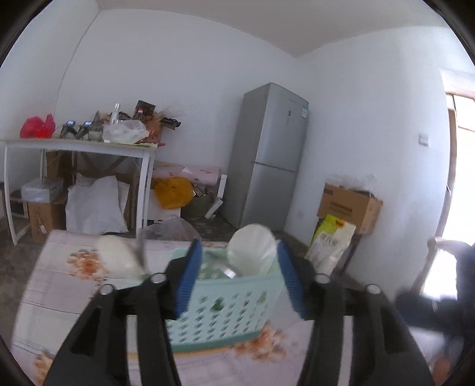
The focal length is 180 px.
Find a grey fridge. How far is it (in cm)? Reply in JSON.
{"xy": [269, 138], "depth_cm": 175.6}
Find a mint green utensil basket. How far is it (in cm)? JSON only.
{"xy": [226, 312], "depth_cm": 18.3}
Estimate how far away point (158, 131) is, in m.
1.580
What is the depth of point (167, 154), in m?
1.913
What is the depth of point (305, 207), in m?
1.918
